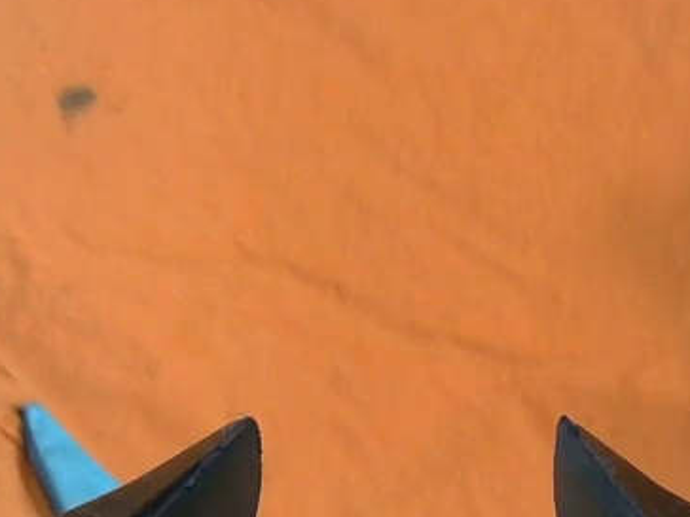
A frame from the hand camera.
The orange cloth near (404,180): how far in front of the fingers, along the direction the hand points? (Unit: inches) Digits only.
5

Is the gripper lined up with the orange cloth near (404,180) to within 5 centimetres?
yep

